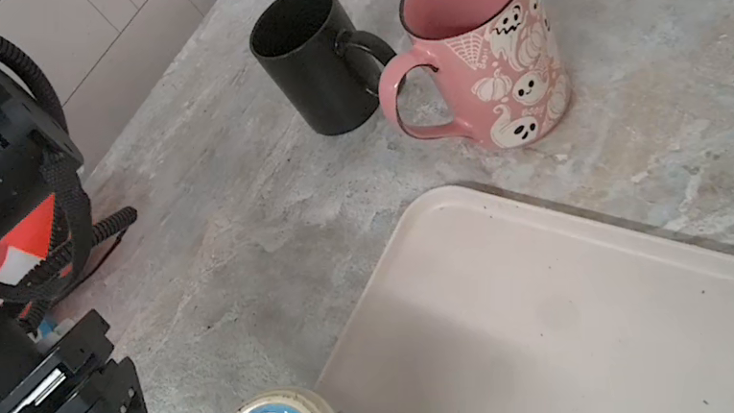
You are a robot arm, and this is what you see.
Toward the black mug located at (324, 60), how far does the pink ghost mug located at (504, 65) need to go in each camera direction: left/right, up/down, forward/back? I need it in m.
left by 0.122m / up by 0.012m / forward by 0.104m
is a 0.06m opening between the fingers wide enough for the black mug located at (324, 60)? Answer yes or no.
no
